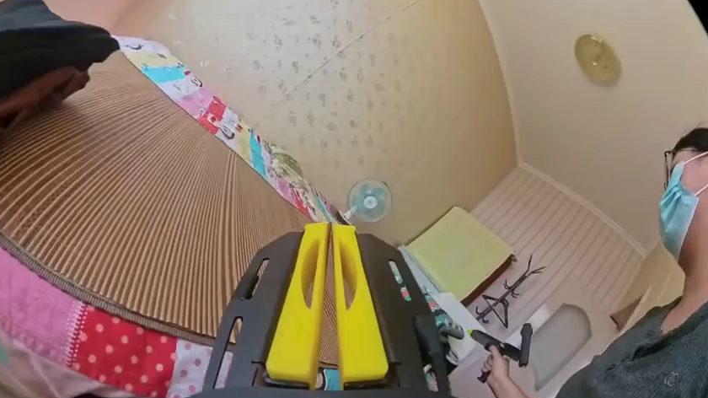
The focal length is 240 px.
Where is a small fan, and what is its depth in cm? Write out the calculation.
Location: (368, 201)
Edge pixels: (348, 200), (391, 200)
Apparent size = 391 - 348 = 43 px
Real size ≈ 39.3 cm
Distance from the camera = focal length · real size / apparent size = 240 · 39.3 / 43 = 219.3 cm
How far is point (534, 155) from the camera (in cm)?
244.6
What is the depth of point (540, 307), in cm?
207.1
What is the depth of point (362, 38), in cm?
155.2
